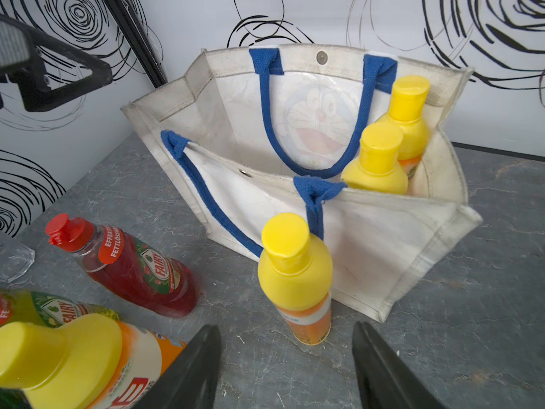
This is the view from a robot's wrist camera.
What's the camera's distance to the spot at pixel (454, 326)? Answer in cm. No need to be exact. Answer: 28 cm
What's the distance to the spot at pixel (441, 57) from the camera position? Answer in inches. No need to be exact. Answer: 15 in
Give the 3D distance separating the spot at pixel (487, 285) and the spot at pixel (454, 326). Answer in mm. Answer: 75 mm
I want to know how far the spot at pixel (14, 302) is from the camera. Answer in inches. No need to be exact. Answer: 10 in
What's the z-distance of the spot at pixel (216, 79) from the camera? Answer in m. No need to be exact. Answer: 0.32 m
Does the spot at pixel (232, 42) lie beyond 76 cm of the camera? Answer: nope
